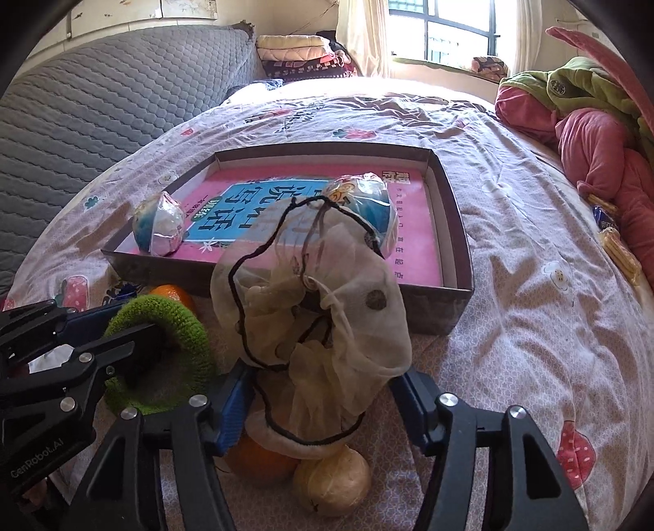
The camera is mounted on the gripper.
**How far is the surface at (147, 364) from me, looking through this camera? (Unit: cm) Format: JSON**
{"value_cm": 12.9}

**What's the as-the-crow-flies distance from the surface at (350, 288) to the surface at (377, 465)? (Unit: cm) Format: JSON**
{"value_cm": 8.4}

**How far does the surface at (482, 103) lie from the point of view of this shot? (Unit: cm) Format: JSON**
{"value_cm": 67.1}

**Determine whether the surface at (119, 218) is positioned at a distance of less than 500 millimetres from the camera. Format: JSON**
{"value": true}

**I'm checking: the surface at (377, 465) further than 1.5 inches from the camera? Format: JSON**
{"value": true}

